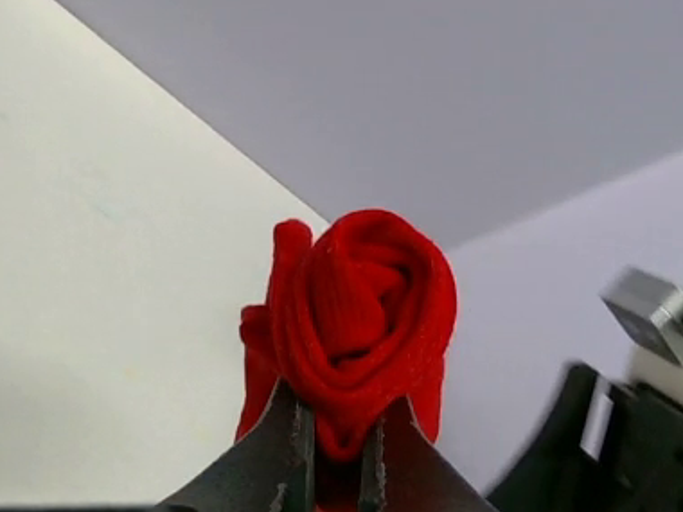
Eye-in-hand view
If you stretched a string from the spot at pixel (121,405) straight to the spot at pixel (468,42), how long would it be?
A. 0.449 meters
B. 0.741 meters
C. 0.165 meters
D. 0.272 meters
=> A
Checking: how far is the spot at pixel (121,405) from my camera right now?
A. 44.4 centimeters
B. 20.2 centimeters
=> A
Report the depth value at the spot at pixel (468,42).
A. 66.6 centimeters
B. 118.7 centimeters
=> A
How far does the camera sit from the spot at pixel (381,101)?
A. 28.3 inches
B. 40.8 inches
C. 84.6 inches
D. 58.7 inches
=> A
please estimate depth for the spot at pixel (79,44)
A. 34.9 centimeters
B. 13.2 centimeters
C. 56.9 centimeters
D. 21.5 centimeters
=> C
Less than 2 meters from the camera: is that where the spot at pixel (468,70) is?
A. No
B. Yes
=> B
